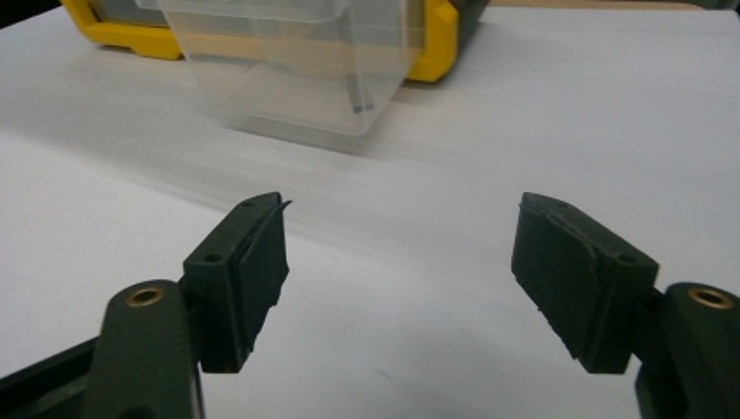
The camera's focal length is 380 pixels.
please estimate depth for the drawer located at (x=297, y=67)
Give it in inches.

~7.6 in

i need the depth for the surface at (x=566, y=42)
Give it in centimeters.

~31.4 cm

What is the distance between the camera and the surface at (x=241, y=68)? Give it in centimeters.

~20.9 cm

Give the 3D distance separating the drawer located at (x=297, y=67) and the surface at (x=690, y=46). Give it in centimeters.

~30.3 cm

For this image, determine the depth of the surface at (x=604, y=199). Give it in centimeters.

~18.9 cm

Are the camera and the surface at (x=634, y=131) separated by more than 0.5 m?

No

